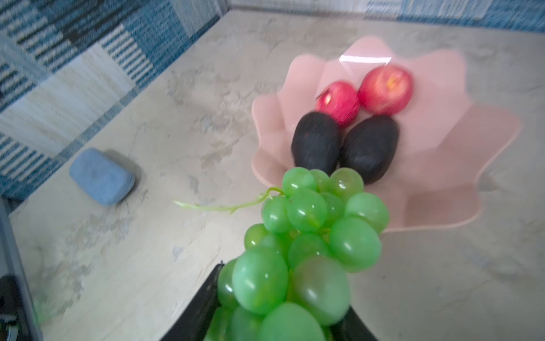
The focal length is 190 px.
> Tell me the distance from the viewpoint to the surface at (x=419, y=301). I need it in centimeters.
17.6
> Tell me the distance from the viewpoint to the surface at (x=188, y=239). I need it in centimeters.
26.1
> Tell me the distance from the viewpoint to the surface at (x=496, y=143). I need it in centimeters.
16.5
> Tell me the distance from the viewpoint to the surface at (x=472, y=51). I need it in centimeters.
29.2
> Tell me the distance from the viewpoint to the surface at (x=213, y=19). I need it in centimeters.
62.6
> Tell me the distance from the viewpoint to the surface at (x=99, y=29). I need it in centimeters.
42.9
